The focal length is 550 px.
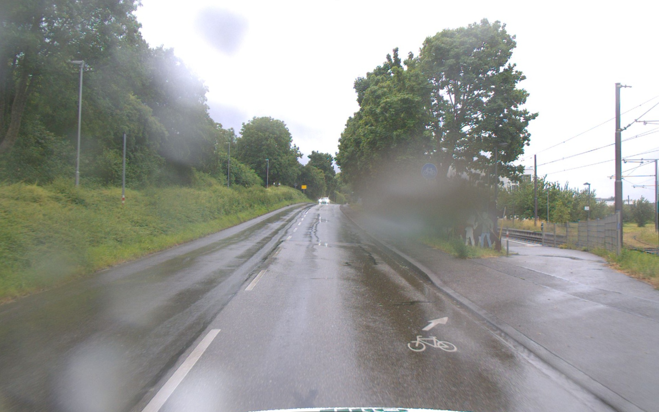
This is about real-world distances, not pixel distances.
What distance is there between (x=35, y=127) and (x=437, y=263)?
2798 cm

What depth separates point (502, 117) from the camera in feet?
79.2

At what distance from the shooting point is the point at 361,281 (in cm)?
1117

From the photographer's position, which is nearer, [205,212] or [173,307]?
[173,307]

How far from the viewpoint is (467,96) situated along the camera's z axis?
2636 centimetres

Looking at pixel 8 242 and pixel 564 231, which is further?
pixel 564 231

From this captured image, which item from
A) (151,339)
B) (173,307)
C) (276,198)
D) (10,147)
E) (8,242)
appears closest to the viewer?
(151,339)

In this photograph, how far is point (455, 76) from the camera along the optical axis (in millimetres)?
23454

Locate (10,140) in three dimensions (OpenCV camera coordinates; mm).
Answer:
(-14114, -2571, 24077)

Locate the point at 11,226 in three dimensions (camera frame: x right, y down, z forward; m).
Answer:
(-6.49, 0.45, 11.13)

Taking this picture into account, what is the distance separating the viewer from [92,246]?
46.0 ft

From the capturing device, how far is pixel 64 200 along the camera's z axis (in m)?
17.4

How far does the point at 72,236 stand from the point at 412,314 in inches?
354

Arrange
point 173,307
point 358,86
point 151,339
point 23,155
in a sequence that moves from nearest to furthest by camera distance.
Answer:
1. point 151,339
2. point 173,307
3. point 23,155
4. point 358,86

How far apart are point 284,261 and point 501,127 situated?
44.2ft

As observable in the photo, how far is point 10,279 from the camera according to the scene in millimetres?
9408

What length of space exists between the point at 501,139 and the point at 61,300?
1927 centimetres

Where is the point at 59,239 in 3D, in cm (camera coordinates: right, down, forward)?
(-618, 80, 1245)

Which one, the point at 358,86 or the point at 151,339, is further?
the point at 358,86

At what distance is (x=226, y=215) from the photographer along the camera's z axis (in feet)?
108

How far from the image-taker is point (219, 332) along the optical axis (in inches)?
264

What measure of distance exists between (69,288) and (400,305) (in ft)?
20.1

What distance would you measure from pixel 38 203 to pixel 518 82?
69.7 ft
